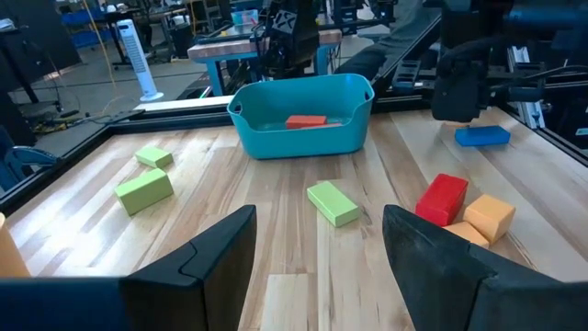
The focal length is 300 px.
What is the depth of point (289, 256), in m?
0.28
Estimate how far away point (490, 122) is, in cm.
46.3
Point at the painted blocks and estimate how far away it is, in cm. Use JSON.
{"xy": [334, 202], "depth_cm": 31.9}
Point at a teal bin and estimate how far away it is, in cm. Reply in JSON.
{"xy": [299, 142], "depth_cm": 41.3}
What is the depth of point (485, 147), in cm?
40.5
